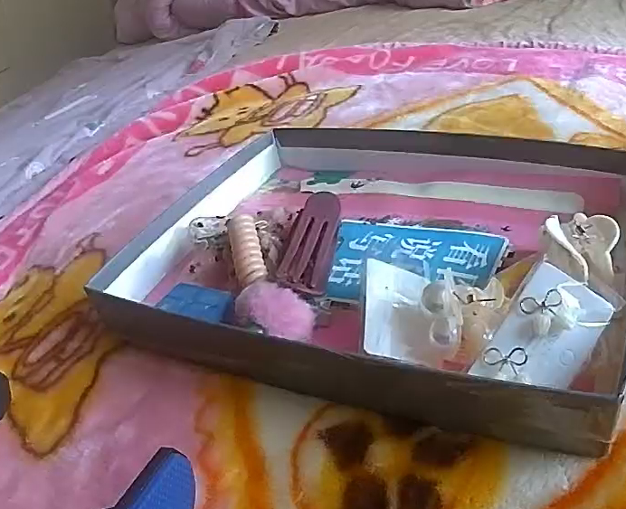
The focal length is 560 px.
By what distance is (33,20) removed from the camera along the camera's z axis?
7.633 ft

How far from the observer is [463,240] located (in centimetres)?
34.1

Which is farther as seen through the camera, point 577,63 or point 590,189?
point 577,63

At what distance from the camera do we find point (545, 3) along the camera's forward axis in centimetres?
109.9

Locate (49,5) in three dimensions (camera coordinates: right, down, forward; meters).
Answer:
(-1.379, -1.255, 2.389)

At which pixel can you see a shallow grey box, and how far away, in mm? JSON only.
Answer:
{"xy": [332, 373], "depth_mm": 241}

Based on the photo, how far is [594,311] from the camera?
0.22 meters

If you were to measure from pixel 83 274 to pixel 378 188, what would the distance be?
24.0 cm

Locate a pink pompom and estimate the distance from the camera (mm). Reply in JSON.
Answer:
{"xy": [278, 315], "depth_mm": 275}

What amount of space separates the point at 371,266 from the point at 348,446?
0.10 meters

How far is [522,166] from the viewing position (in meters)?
0.38

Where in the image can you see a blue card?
(413, 260)

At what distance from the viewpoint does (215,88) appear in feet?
2.43

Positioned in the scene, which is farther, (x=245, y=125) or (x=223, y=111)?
(x=223, y=111)

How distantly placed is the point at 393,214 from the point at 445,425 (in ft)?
0.62

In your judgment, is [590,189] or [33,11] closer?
[590,189]

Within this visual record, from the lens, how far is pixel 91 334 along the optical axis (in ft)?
1.17

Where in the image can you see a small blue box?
[195,303]

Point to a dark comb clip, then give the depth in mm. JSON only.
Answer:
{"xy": [309, 242], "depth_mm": 344}

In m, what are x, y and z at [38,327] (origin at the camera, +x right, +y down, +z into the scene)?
(-0.201, 0.048, 0.366)

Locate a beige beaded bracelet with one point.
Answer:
(245, 247)

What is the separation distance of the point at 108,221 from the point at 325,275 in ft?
0.82

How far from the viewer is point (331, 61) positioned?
2.514ft
